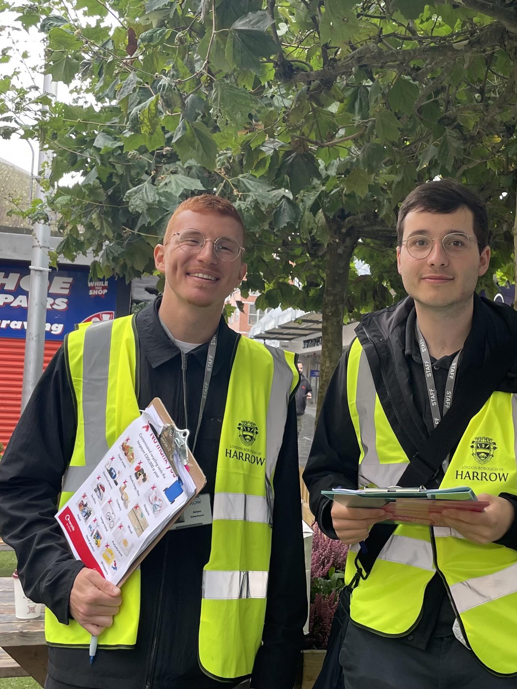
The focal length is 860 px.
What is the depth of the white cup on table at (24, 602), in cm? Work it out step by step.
Edges: (16, 571), (18, 618)
True span: about 19.5 cm
Span in pixels = sqrt((18 - 16)^2 + (618 - 571)^2) = 47 px
Distance = focal length * true span / span in pixels = 860 * 19.5 / 47 = 356.8 cm
